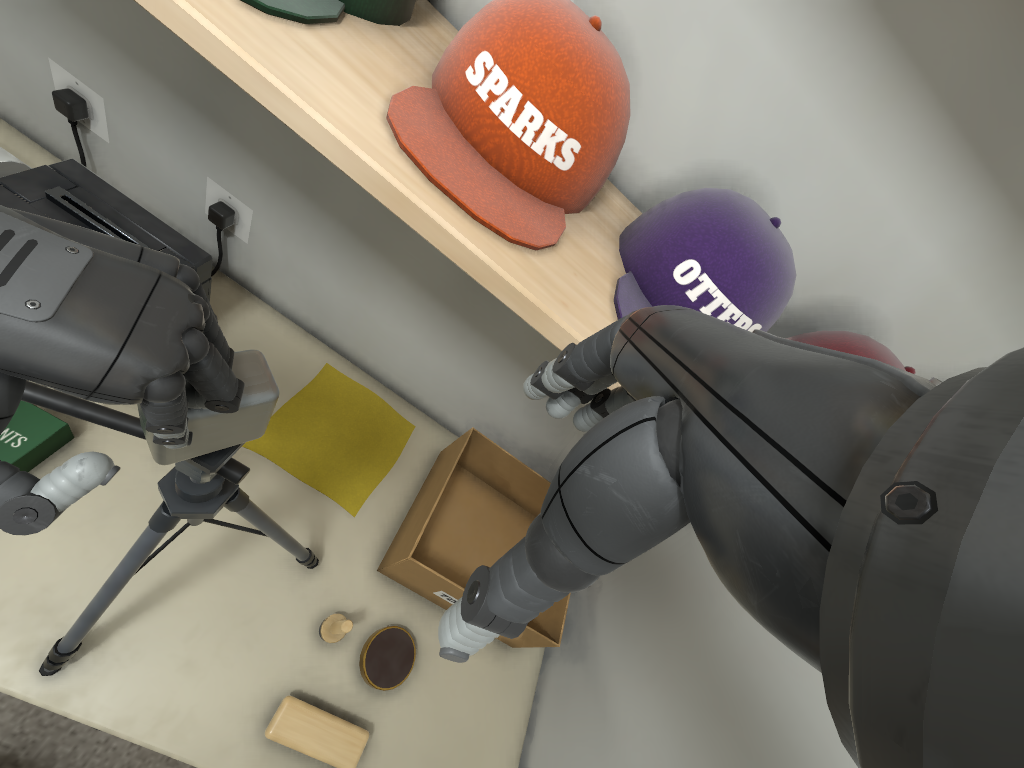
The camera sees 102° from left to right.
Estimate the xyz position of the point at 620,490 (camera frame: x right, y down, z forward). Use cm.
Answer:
(2.0, 1.9, 7.5)

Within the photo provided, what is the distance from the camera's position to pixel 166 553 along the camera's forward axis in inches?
22.15

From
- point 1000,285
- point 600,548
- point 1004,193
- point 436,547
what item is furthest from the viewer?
point 436,547

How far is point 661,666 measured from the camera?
0.609 metres

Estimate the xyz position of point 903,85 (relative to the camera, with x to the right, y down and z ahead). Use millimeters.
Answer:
(336, -256, 353)

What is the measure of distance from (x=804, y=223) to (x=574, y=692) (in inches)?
30.56

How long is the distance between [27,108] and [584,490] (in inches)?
42.99

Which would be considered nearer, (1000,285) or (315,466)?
(1000,285)

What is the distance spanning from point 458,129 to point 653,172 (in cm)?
24.5

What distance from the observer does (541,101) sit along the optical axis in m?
0.292

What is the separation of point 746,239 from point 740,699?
537 mm

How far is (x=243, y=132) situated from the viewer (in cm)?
57.6

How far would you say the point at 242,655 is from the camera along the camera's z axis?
559mm

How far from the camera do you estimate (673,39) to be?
0.378m

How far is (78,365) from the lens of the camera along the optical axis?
0.435 ft

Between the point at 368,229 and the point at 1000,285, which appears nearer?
the point at 1000,285

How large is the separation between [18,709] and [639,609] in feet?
4.458

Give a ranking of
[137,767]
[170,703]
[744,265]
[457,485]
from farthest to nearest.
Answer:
[137,767] → [457,485] → [170,703] → [744,265]

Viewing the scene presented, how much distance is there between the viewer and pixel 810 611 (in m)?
0.048

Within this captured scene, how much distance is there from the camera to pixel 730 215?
343mm

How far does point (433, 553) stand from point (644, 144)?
71.7 cm

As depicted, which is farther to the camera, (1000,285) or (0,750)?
(0,750)

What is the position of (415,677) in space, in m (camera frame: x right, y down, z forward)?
(-0.155, 0.472, 0.662)
